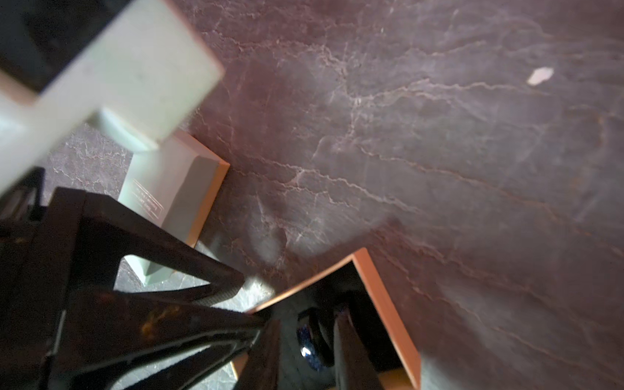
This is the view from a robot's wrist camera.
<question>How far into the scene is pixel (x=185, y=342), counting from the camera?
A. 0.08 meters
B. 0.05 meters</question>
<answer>A</answer>
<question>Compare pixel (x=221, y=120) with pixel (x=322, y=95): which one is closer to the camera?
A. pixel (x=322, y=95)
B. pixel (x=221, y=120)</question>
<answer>A</answer>
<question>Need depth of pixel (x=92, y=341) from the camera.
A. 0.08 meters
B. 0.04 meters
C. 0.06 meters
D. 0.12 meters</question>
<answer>C</answer>
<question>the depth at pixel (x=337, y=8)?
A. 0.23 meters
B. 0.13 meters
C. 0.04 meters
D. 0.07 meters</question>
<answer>B</answer>
